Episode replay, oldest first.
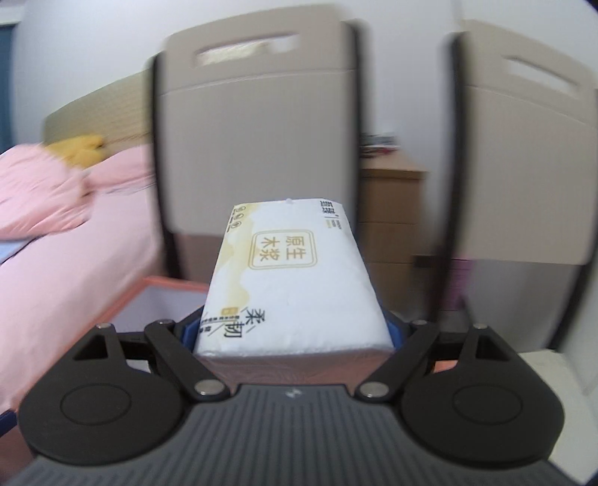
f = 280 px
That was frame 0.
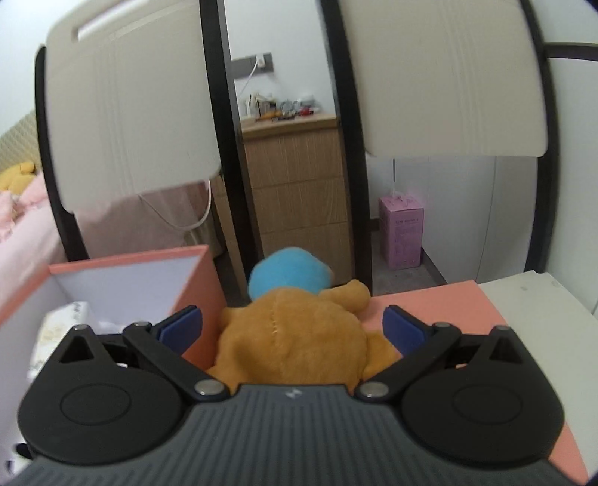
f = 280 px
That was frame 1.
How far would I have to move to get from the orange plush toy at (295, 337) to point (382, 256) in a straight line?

About 103.1 centimeters.

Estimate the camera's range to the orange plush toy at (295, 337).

About 16.1 centimeters.

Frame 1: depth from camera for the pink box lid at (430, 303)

About 28.0 centimeters.

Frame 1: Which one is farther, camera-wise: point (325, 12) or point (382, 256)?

Point (382, 256).

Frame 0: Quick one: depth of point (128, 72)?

About 110.2 centimeters.

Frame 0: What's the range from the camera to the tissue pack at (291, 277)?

About 11.7 centimeters.

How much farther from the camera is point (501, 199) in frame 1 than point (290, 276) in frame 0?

34.3 centimeters.

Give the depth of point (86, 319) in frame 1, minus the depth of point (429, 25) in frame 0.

-49.7 centimeters.

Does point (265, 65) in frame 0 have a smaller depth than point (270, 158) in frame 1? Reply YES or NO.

YES.

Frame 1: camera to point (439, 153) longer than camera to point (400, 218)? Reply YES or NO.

NO.

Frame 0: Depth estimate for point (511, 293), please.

About 61.3 centimeters.

